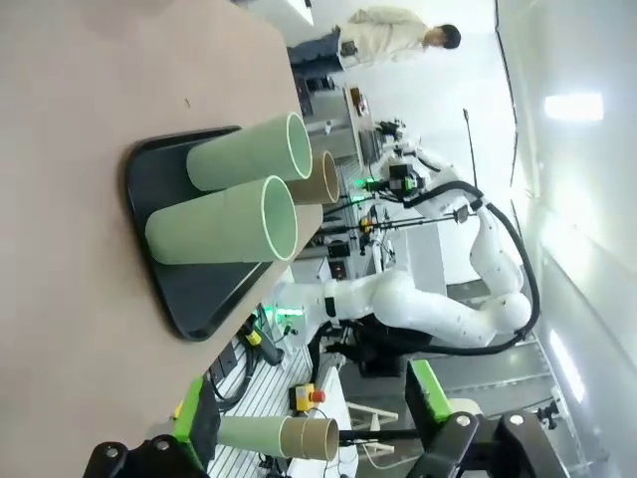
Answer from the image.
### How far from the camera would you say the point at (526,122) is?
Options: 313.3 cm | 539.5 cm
313.3 cm

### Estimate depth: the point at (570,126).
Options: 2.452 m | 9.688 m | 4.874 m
2.452 m

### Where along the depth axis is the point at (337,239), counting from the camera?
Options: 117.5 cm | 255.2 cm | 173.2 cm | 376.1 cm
255.2 cm

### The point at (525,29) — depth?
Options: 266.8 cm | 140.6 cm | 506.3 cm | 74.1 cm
266.8 cm

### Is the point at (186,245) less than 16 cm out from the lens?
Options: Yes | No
No

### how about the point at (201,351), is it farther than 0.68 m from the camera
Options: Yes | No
No

